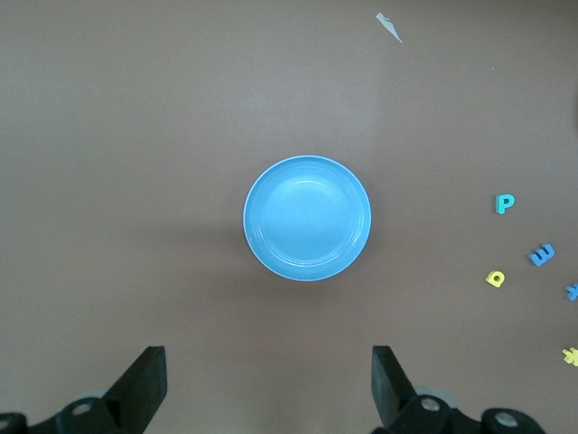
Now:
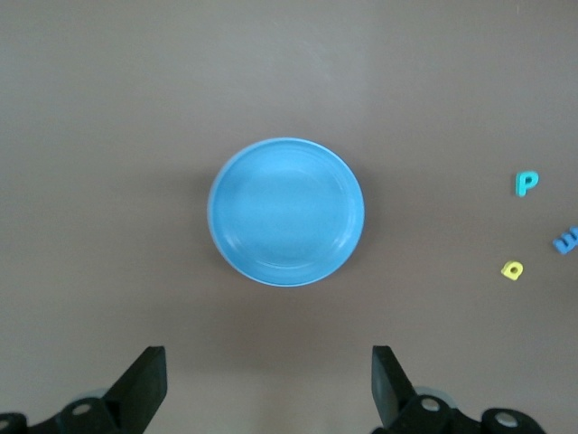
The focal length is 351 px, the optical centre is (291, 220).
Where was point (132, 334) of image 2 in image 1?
[163, 320]
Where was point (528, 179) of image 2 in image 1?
[506, 200]
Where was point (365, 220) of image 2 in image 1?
[371, 227]
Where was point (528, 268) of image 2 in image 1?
[509, 277]
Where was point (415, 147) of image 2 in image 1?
[414, 169]
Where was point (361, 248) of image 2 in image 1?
[367, 251]
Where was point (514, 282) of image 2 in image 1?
[497, 289]
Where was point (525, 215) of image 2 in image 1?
[504, 231]
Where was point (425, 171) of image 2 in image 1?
[422, 189]
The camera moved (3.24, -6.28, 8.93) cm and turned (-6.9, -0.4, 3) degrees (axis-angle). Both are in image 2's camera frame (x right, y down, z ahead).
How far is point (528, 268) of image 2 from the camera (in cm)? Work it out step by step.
Same point in image 1: (509, 277)
Lens distortion: small
With the camera's turn undone = (509, 277) rotated by (6.9, 0.4, -3) degrees = (512, 223)
Shift in y = 223 - 268 = -45 px
Pixels from centre = 223 - 220 = 3 px
Depth = (focal length * move down - pixels from centre * move ahead) / shift = (351 * (-6.28) - 3 * 8.93) / (-45) = (-2204.28 - 26.79) / (-45) = -2231.07 / (-45) = 49.6 cm
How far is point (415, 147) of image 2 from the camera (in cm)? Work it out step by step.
Same point in image 1: (414, 169)
Lens distortion: small
With the camera's turn undone = (414, 169) rotated by (6.9, 0.4, -3) degrees = (416, 118)
Shift in y = 118 - 147 = -29 px
Pixels from centre = 118 - 220 = -102 px
Depth = (focal length * move down - pixels from centre * move ahead) / shift = (351 * (-6.28) - (-102) * 8.93) / (-29) = (-2204.28 - (-910.86)) / (-29) = -1293.42 / (-29) = 44.6 cm
